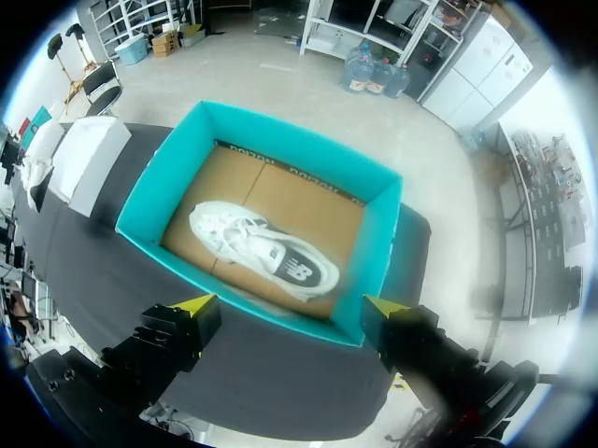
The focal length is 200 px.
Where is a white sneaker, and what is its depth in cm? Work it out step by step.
Location: (239, 237)
Edges: (252, 270), (273, 228)
Size in the image = √((273 - 252)² + (270 - 228)²) = 47 px
Actual size ≈ 7.4 cm
Distance from the camera = focal length × actual size / size in the image = 200 × 7.4 / 47 = 31.5 cm
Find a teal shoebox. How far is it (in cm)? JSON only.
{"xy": [333, 163], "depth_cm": 35.1}
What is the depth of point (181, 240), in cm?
36.6
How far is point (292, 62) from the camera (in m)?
1.72
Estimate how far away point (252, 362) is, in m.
0.33
